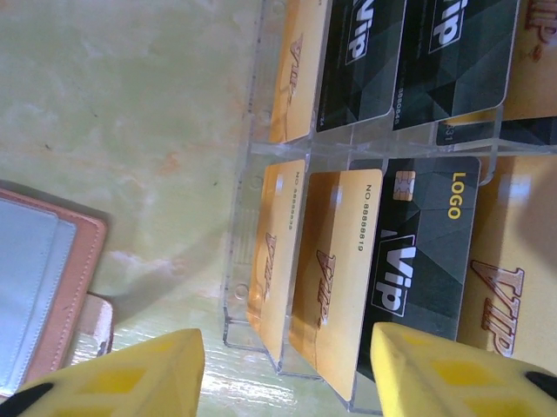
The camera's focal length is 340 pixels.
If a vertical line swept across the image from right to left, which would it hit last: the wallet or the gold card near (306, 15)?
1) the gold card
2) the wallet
2
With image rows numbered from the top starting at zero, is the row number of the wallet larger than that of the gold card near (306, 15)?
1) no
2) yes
2
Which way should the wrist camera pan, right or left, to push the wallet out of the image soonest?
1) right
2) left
1
